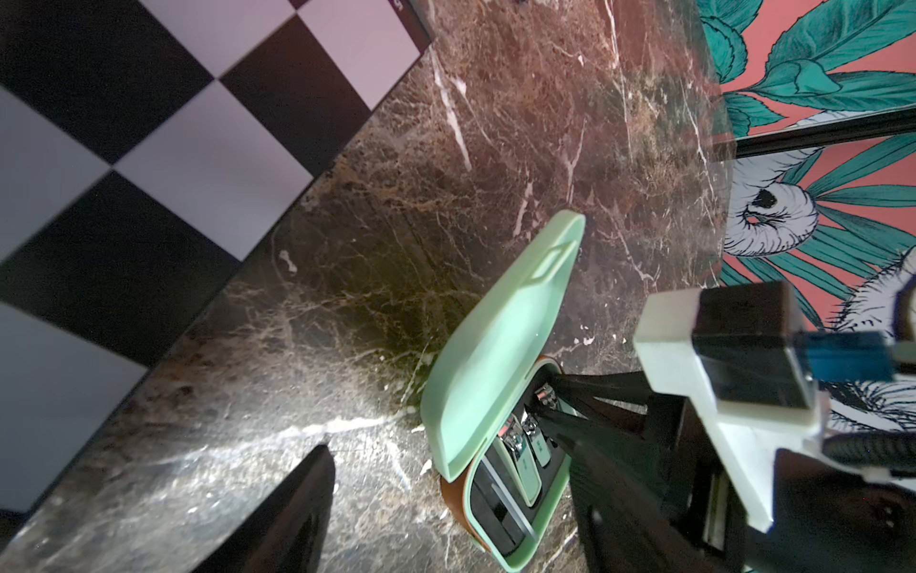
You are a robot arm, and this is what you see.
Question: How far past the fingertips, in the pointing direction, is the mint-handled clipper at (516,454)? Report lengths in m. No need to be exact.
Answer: 0.07 m

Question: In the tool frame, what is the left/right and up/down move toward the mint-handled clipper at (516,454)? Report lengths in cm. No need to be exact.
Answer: 4 cm to the right / 10 cm down

